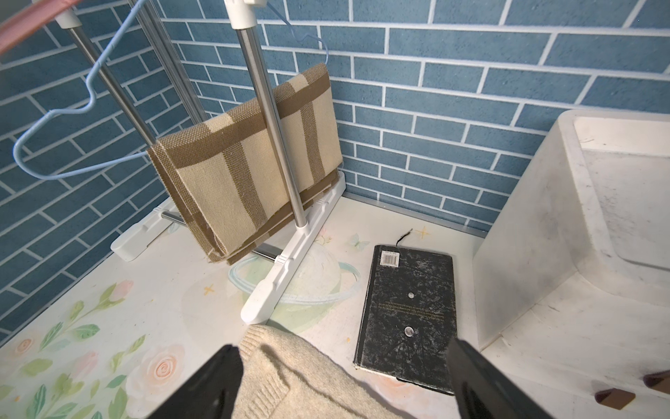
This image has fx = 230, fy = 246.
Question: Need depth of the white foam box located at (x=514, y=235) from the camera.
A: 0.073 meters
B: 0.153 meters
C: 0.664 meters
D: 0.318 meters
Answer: D

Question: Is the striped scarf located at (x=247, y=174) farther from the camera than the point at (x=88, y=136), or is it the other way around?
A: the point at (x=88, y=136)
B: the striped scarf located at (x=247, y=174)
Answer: A

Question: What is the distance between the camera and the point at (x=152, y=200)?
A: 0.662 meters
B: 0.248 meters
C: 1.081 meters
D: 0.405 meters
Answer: A

